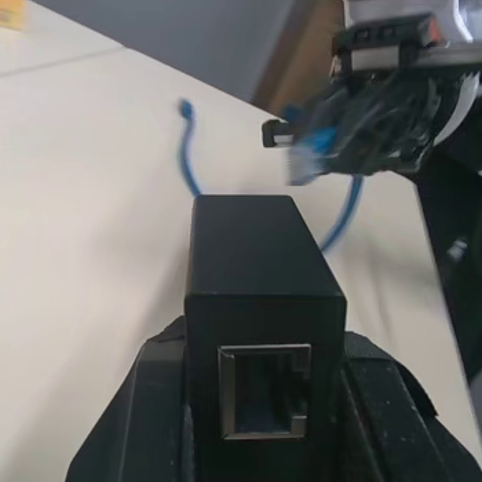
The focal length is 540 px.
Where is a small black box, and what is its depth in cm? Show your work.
Location: (265, 305)
Edge pixels: (190, 405), (333, 405)
Apparent size = 333 - 190 = 143 px
Actual size ≈ 1.9 cm
Distance = focal length × actual size / apparent size = 540 × 1.9 / 143 = 7.2 cm
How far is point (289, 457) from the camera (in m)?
0.073
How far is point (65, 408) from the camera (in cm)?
19.1
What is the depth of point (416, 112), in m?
0.219
